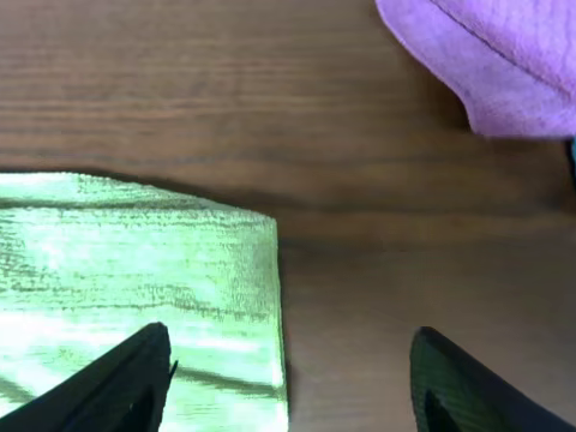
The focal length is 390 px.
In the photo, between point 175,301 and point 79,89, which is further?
point 79,89

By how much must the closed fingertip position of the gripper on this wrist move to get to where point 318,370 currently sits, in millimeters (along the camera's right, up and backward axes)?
(15, -39, -89)

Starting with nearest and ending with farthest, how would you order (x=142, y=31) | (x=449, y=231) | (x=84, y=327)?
(x=84, y=327)
(x=449, y=231)
(x=142, y=31)

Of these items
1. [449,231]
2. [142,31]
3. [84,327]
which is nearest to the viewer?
[84,327]

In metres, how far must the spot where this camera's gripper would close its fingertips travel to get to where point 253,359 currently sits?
0.093

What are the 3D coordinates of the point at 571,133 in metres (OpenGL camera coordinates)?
(0.145, 0.042, -0.196)

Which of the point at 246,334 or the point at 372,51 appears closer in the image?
the point at 246,334

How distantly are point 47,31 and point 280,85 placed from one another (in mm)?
139

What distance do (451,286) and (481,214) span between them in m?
0.042

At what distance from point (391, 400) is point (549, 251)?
11.1 centimetres

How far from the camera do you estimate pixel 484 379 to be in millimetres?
67

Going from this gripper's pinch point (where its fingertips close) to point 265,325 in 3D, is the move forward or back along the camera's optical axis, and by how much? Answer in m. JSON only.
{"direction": "forward", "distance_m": 0.089}

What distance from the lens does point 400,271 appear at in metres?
0.196

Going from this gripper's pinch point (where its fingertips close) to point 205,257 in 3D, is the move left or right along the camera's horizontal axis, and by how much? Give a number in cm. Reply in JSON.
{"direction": "left", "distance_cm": 3.9}

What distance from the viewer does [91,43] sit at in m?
0.220

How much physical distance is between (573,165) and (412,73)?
0.100 m

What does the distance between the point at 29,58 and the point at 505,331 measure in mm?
294

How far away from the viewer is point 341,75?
0.719 feet

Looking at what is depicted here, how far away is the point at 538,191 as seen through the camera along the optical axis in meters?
0.206

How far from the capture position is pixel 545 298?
7.65 inches

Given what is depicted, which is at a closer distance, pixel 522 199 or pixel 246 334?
pixel 246 334

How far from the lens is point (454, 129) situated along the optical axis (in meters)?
0.213

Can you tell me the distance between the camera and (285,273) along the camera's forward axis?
0.638ft

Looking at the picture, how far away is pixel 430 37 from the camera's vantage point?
8.61 inches

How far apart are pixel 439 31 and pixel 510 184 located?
3.70 inches

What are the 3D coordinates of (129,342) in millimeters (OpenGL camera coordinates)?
(-33, -26, -79)

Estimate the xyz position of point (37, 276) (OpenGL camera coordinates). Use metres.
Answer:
(-0.120, -0.029, -0.185)
